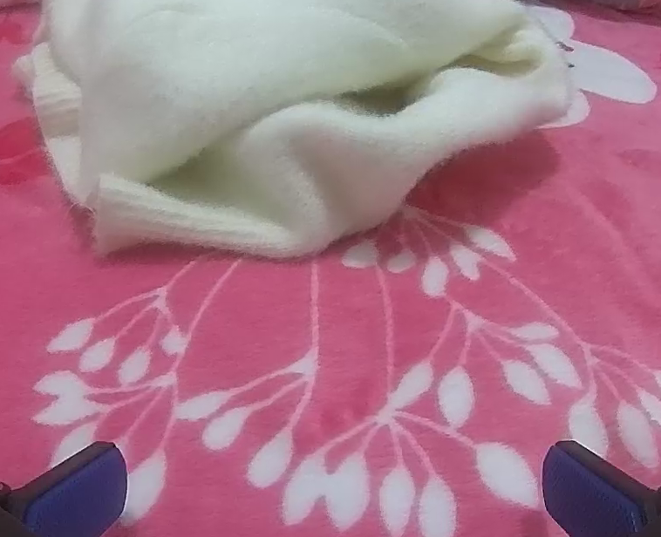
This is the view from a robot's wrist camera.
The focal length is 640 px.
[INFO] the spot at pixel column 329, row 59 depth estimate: 24.2 centimetres
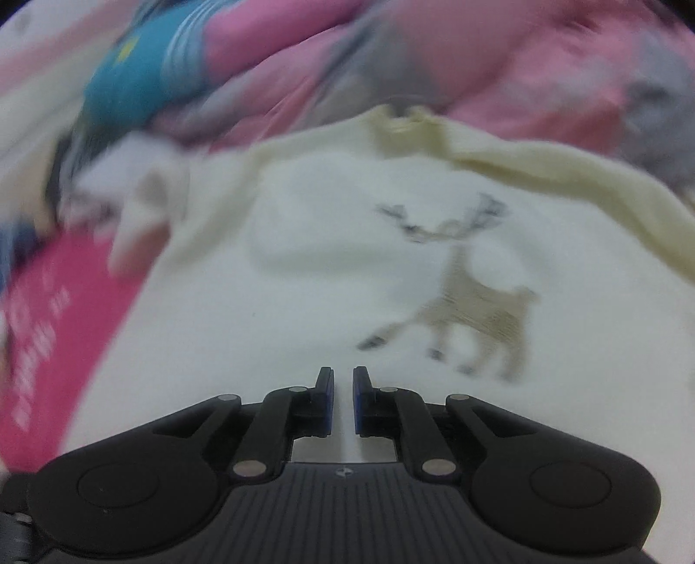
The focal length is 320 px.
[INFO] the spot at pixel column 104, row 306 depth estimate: 25.8 centimetres
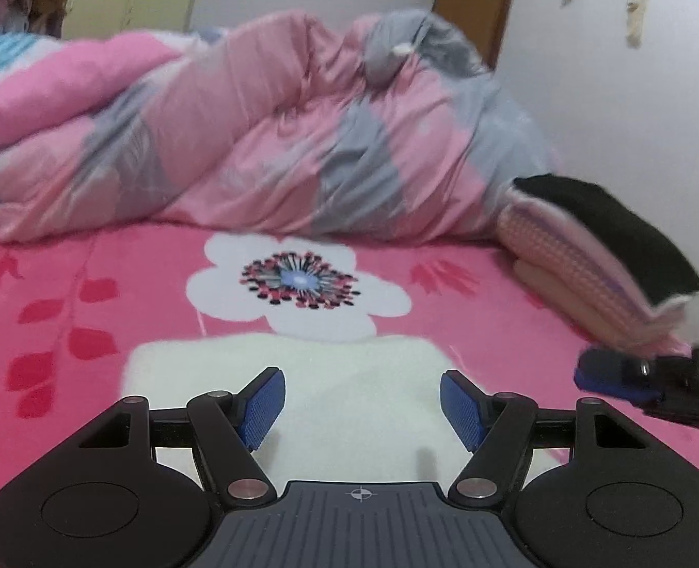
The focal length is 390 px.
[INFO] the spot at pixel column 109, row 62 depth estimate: 41.9 centimetres
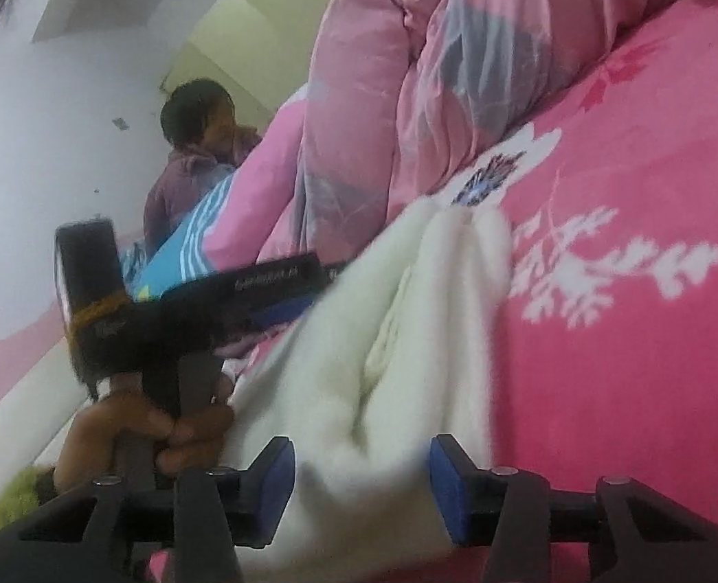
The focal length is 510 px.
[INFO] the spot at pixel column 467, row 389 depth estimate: 18.6 centimetres
